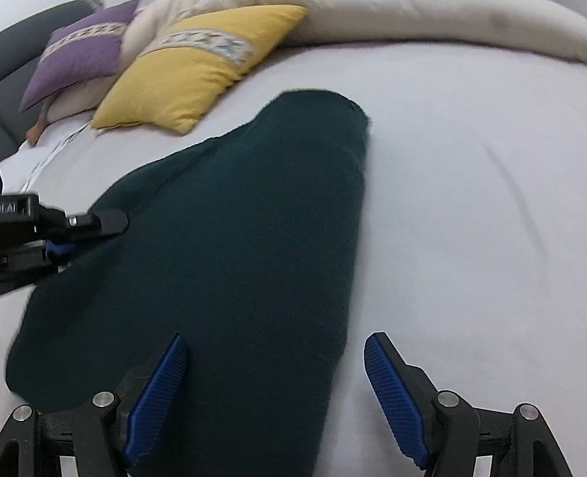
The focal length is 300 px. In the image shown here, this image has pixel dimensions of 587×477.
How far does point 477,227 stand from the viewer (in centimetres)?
19.0

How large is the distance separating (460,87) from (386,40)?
245mm

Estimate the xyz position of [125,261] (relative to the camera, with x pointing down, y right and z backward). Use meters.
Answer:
(0.012, -0.097, -0.157)

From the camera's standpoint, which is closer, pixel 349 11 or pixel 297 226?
pixel 297 226

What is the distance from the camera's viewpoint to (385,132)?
0.290 meters

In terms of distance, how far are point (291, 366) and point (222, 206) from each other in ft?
0.308

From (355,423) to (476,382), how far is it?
6.8cm

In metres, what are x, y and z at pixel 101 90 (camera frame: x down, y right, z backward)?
(-0.494, -0.598, -0.755)

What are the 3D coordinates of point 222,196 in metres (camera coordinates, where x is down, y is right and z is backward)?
(-0.024, -0.041, -0.172)

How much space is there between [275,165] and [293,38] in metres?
0.540

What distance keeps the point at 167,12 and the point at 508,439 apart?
1.170 meters

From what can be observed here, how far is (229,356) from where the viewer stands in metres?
0.118

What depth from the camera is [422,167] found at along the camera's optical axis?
24.4 centimetres

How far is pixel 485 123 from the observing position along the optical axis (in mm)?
267

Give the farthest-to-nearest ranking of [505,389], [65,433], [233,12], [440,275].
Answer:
[233,12]
[440,275]
[505,389]
[65,433]

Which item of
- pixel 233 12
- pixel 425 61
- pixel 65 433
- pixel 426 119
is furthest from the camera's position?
pixel 233 12

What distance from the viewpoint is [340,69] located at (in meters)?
0.444

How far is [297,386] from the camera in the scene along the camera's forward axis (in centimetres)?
11.6

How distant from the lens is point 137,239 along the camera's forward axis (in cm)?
16.6

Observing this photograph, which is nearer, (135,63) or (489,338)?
(489,338)

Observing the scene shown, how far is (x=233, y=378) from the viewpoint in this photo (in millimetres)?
113

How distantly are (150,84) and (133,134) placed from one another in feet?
0.347

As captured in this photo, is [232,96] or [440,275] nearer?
[440,275]
